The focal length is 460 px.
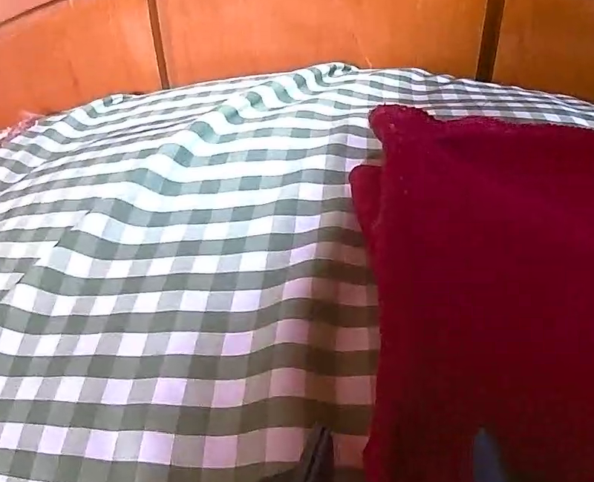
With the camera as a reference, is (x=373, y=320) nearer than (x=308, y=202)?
Yes

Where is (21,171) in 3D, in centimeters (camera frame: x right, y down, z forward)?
(-28.7, -8.3, 40.4)

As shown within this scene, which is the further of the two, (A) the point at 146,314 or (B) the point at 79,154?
(B) the point at 79,154

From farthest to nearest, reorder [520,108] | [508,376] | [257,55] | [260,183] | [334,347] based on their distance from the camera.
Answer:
[257,55] → [520,108] → [260,183] → [334,347] → [508,376]

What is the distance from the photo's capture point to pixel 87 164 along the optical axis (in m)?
0.361

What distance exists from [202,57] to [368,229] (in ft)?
1.324

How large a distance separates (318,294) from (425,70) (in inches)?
14.52

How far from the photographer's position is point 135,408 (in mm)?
187

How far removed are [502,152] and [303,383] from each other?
0.176m

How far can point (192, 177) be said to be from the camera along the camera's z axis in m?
0.322

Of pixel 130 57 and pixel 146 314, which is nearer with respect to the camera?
pixel 146 314

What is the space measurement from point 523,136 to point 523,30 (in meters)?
0.290

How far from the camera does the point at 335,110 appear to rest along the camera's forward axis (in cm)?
38.0

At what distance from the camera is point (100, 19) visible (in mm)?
503

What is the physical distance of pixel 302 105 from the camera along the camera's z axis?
384mm

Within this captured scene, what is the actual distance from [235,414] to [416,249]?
0.340 ft

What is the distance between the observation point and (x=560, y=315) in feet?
0.508

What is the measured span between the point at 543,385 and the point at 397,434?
2.19 inches

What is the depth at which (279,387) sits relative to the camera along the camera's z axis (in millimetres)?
181

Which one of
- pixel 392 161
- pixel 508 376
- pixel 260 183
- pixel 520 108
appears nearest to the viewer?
pixel 508 376

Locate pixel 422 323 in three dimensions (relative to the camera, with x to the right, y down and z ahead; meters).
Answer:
(0.046, 0.030, 0.159)

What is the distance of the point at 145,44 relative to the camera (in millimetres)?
525

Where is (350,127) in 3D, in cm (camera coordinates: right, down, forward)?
(3.9, -8.9, 34.6)
